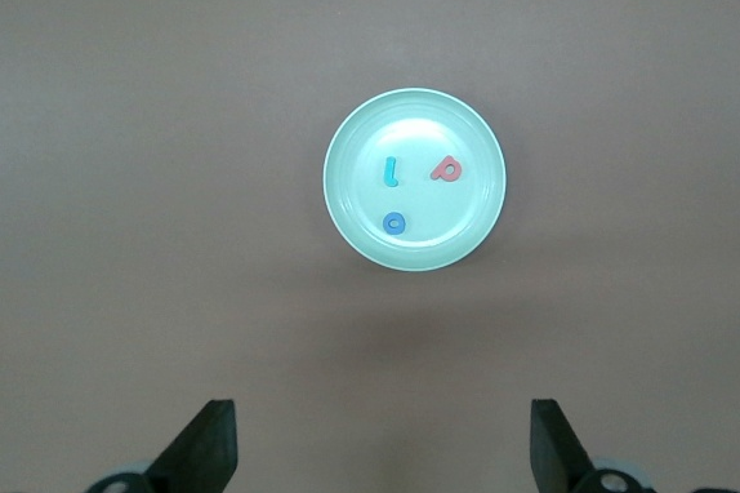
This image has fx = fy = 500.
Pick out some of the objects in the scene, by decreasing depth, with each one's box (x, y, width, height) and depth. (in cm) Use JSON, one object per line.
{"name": "blue letter", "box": [383, 212, 23, 23], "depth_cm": 56.5}
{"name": "mint green plate", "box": [324, 88, 181, 183], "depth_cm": 55.9}
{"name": "red letter", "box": [431, 155, 31, 27], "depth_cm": 55.6}

